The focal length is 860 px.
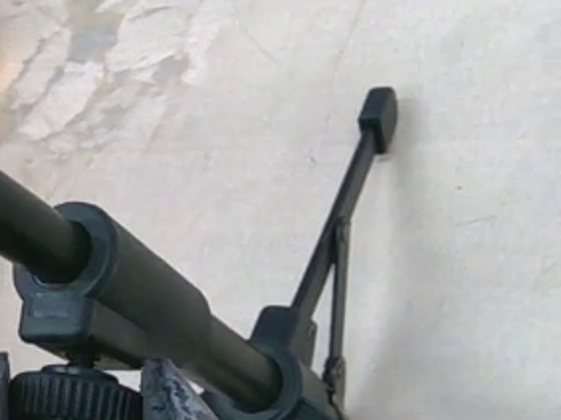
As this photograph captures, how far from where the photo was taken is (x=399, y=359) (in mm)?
271

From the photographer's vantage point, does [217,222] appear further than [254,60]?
No

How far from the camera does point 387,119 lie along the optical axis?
29.7cm

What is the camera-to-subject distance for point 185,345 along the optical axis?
0.154 m

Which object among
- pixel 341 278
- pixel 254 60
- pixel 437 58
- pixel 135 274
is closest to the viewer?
pixel 135 274

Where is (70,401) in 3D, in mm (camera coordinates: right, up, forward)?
(-32, -29, 126)

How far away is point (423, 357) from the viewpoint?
0.269 m

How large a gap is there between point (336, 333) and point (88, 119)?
0.143 m

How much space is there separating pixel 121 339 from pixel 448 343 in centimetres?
15.4

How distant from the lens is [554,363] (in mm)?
258

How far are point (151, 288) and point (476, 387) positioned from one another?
0.149 metres

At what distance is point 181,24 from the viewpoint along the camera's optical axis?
35.4 cm

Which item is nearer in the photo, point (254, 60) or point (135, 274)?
point (135, 274)

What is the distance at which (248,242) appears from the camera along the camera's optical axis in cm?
30.4

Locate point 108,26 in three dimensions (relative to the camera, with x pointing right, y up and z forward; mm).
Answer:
(-74, 79, 368)

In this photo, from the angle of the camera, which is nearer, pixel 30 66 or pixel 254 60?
pixel 254 60

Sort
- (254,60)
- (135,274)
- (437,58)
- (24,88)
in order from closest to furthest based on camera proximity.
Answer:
1. (135,274)
2. (437,58)
3. (254,60)
4. (24,88)

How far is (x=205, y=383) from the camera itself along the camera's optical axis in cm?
17.5

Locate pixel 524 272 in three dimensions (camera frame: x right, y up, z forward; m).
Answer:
(0.069, -0.019, 0.271)

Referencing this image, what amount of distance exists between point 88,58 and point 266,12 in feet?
0.260

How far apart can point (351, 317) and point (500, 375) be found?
4.6cm

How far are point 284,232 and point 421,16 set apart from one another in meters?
0.089

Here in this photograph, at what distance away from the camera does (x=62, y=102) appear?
36.0cm
